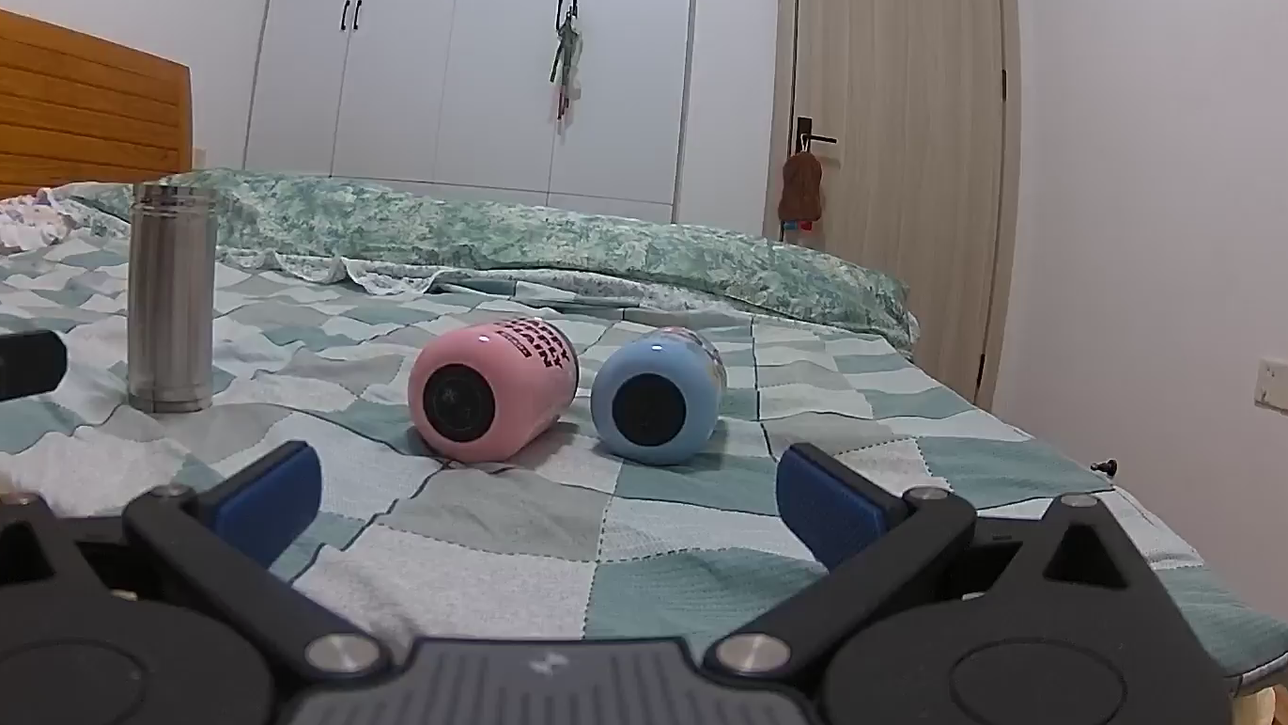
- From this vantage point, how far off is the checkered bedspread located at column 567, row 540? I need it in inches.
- That's 11.1 in.
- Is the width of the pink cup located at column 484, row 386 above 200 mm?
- no
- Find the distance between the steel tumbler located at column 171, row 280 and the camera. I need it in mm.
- About 389 mm.
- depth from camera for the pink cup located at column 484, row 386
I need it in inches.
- Somewhere near 14.8 in.
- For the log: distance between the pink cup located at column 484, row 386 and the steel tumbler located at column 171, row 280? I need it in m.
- Best guess: 0.208 m.
